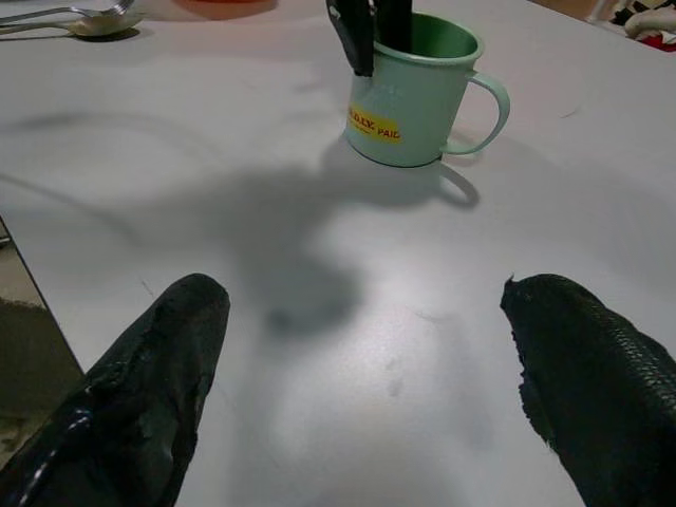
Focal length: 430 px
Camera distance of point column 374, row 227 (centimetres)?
26.7
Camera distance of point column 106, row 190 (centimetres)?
26.5
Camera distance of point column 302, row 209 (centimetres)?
27.1
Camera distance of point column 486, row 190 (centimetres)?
30.3
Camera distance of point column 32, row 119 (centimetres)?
30.8
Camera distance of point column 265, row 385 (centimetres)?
19.0
